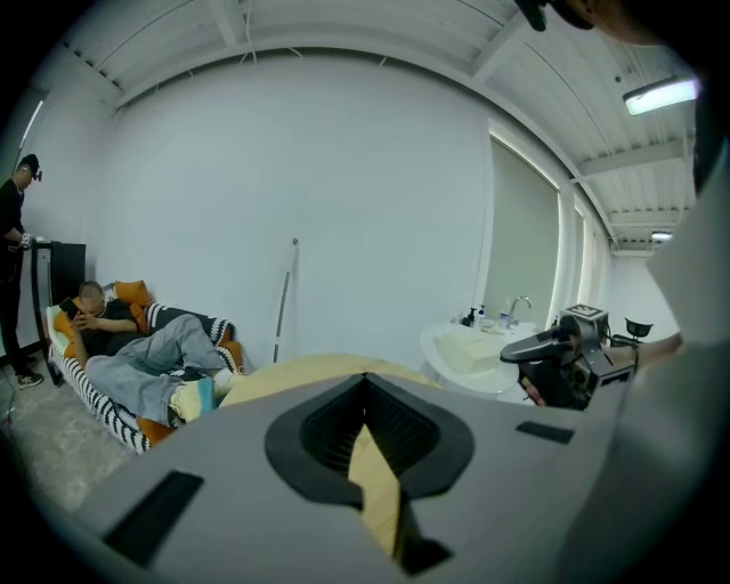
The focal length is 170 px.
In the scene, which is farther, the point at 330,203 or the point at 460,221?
the point at 460,221

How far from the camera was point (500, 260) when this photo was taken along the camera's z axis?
3.682ft

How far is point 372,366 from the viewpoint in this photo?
1.871 ft

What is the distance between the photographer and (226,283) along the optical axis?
818 millimetres

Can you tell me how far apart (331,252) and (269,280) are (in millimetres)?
365

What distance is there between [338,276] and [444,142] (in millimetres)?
1149

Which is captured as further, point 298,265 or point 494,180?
point 494,180

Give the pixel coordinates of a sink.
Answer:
(472,359)

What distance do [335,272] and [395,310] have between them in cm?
39.8

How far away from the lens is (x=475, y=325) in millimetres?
903

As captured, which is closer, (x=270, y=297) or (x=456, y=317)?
(x=270, y=297)

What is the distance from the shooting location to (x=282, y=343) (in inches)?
35.56

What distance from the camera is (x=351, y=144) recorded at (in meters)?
0.815

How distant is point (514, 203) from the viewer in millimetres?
1113

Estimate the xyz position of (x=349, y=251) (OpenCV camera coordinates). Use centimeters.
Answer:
(-8.0, -20.9, 89.4)

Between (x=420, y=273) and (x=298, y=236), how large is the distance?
2.309 ft

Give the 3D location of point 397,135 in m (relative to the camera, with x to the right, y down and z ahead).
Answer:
(0.202, -0.965, 0.838)

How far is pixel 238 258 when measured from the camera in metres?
0.814
